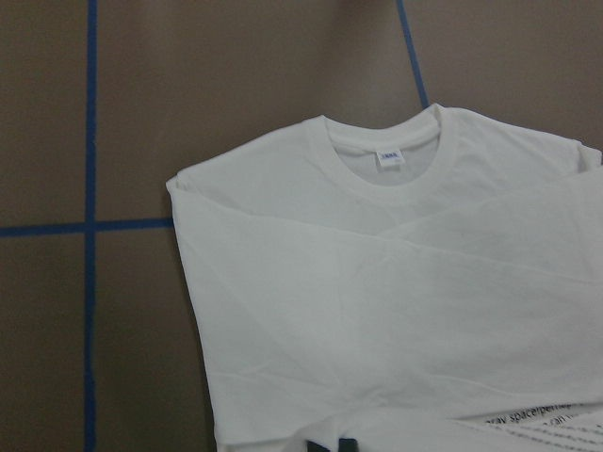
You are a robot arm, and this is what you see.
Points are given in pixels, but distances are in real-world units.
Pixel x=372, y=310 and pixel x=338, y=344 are 5 cm apart.
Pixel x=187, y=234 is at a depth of 45 cm.
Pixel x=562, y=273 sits 51 cm from the camera.
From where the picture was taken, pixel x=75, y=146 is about 46 cm away.
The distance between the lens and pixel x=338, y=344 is 44 cm.
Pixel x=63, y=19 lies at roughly 51 cm from the camera.
